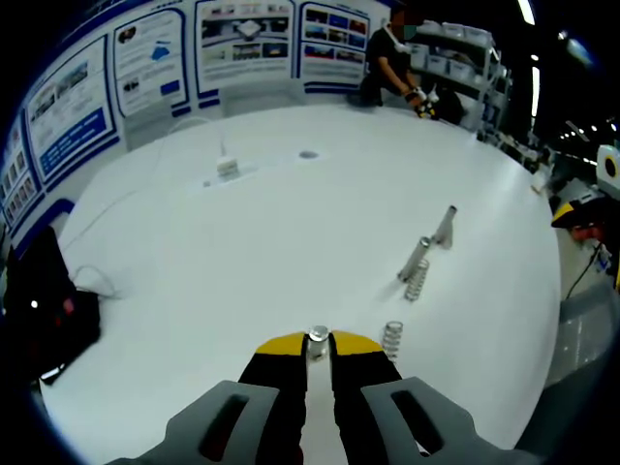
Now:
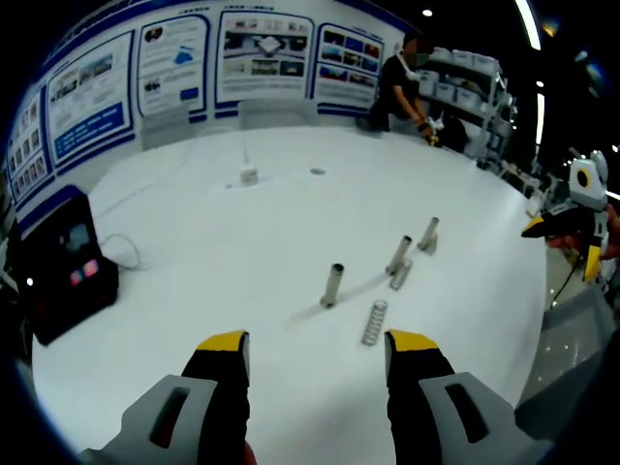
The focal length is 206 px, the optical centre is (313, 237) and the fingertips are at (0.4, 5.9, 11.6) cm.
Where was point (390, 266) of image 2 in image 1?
[404, 272]
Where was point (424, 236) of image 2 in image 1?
[440, 228]
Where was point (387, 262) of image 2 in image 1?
[399, 267]
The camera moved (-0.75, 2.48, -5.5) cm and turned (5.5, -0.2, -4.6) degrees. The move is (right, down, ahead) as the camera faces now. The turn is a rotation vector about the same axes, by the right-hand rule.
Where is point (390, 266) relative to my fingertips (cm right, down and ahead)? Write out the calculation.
Same point in image 1: (404, 272)
Lens distortion: small
Without the rotation = (404, 272) rotated by (-5.5, 0.2, 4.6) degrees = (403, 300)
Shift in y = 300 - 266 = 34 px
Pixels from centre = 300 - 237 = 63 px
Depth = (focal length * move down - pixels from centre * move ahead) / shift = (206 * 2.48 - 63 * (-5.5)) / 34 = (510.88 - (-346.5)) / 34 = 857.38 / 34 = 25.2 cm
Right of the camera ~ 10.1 cm
Down from the camera ~ 3.8 cm
Offset = (right, down, depth) - fingertips = (10.1, 3.8, 25.2) - (0.4, 5.9, 11.6) = (9.7, -2.1, 13.6) cm
Would the fingertips close on that exact spot? no
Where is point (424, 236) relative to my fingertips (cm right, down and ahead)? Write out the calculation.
Same point in image 1: (440, 228)
Lens distortion: noticeable, but triangulation still works here
Without the rotation = (440, 228) rotated by (-5.5, 0.2, 4.6) degrees = (441, 258)
Shift in y = 258 - 236 = 22 px
Pixels from centre = 258 - 237 = 21 px
Depth = (focal length * move down - pixels from centre * move ahead) / shift = (206 * 2.48 - 21 * (-5.5)) / 22 = (510.88 - (-115.5)) / 22 = 626.38 / 22 = 28.5 cm
Right of the camera ~ 17.2 cm
Down from the camera ~ -0.1 cm
Offset = (right, down, depth) - fingertips = (17.2, -0.1, 28.5) - (0.4, 5.9, 11.6) = (16.8, -6.0, 16.9) cm
Would the fingertips close on that exact spot? no
